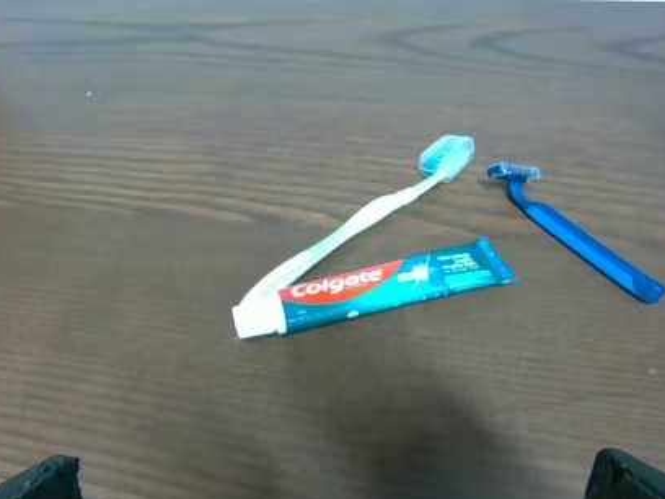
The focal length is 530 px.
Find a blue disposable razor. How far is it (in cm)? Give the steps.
Location: (517, 173)
Edges: (501, 162), (651, 302)
Apparent size = √((651 − 501)² + (302 − 162)²) = 205 px
Actual size ≈ 11.7 cm
Depth = focal length × actual size / apparent size = 530 × 11.7 / 205 = 30.2 cm
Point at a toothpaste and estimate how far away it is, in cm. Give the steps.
Location: (455, 269)
Edges: (236, 320), (499, 259)
Apparent size = √((499 − 236)² + (320 − 259)²) = 270 px
Actual size ≈ 14.2 cm
Depth = focal length × actual size / apparent size = 530 × 14.2 / 270 = 27.9 cm
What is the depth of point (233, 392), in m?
0.247
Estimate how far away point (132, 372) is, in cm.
25.5
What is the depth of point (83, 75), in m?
0.451
